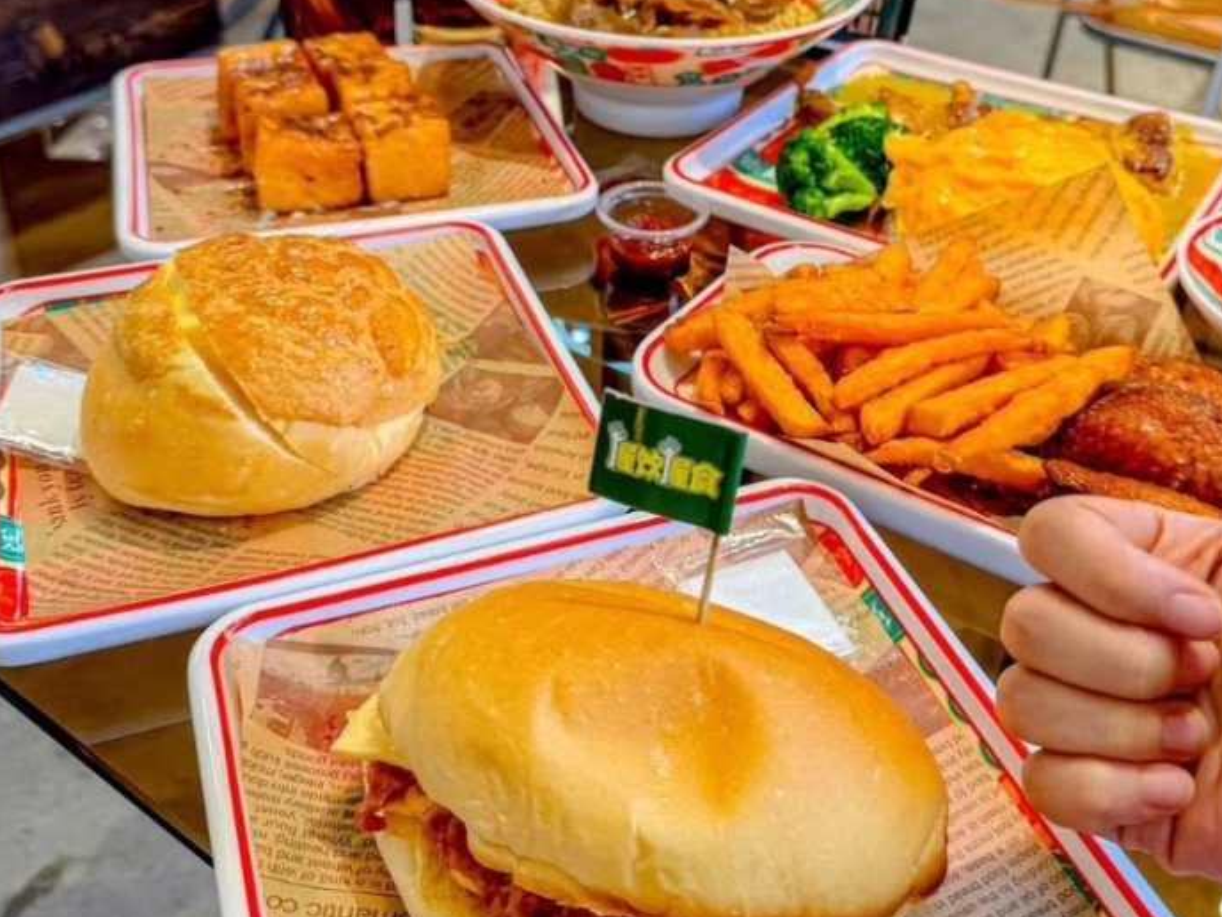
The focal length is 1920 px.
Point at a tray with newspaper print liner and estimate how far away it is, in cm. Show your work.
Location: (222, 194)
Opposite edges: (112, 169), (574, 148)
Apparent size = √((574 - 112)² + (169 - 148)²) = 462 px
True size ≈ 18.0 cm
Depth = focal length · true size / apparent size = 1920 · 18.0 / 462 = 74.8 cm
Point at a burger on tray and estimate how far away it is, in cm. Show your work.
Location: (649, 816)
Opposite edges: (350, 720), (915, 901)
Apparent size = √((915 - 350)² + (901 - 720)²) = 593 px
True size ≈ 14.4 cm
Depth = focal length · true size / apparent size = 1920 · 14.4 / 593 = 46.6 cm
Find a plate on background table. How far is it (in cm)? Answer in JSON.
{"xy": [771, 121], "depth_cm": 78.4}
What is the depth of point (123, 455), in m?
0.56
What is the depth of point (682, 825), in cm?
45.5
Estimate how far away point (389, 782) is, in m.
0.49
